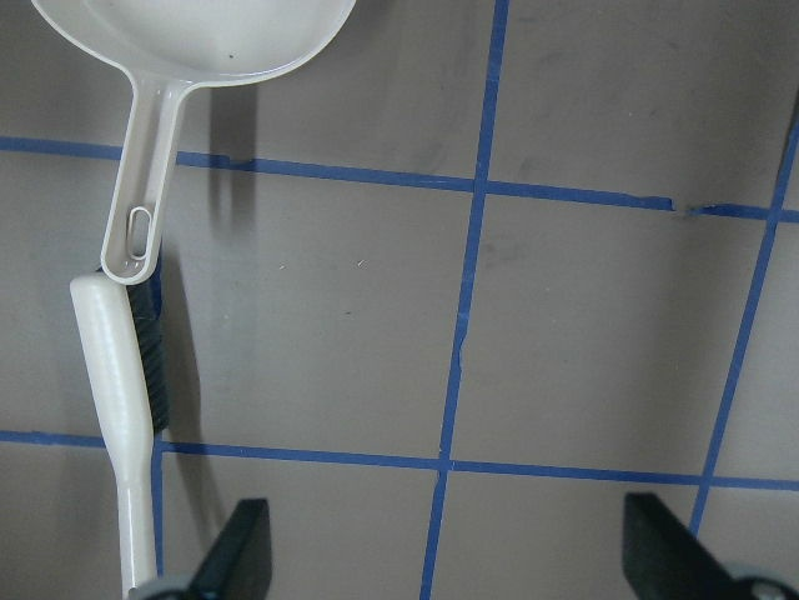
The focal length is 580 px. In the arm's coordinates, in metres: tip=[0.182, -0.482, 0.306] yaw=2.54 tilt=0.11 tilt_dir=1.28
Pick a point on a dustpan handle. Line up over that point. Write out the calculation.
Dustpan handle: at (131, 243)
Going straight down, the gripper lands at: (405, 299)
Gap right in the image ≈ -0.175 m
Gap up in the image ≈ 0.057 m
Image right, in the arm's axes = (cos(yaw), sin(yaw)) = (cos(2.54), sin(2.54)) = (-0.824, 0.566)
Image up, in the arm's axes = (-sin(yaw), cos(yaw)) = (-0.566, -0.824)
Move = gap right * image right + gap up * image up = -0.175 * (-0.824, 0.566) + 0.057 * (-0.566, -0.824) = (0.112, -0.146) m
New position = tip + move = (0.182, -0.482) + (0.112, -0.146) = (0.294, -0.628) m
Length of the move = sqrt(0.112^2 + (-0.146)^2) = 0.184 m
Lined up already (within 0.02 m)? 0.184 >= 0.02, so no
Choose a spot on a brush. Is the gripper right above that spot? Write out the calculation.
Brush: at (117, 315)
Going straight down, the gripper lands at: (405, 299)
Gap right in the image ≈ -0.201 m
Gap up in the image ≈ 0.005 m, after correcting for the viewing angle (in raw pixels, the point is below the landing spot)
Image right, in the arm's axes = (cos(yaw), sin(yaw)) = (cos(2.54), sin(2.54)) = (-0.824, 0.566)
Image up, in the arm's axes = (-sin(yaw), cos(yaw)) = (-0.566, -0.824)
Move = gap right * image right + gap up * image up = -0.201 * (-0.824, 0.566) + 0.005 * (-0.566, -0.824) = (0.163, -0.118) m
New position = tip + move = (0.182, -0.482) + (0.163, -0.118) = (0.345, -0.600) m
Length of the move = sqrt(0.163^2 + (-0.118)^2) = 0.201 m
Lined up (within 0.02 m)? 0.201 >= 0.02, so no
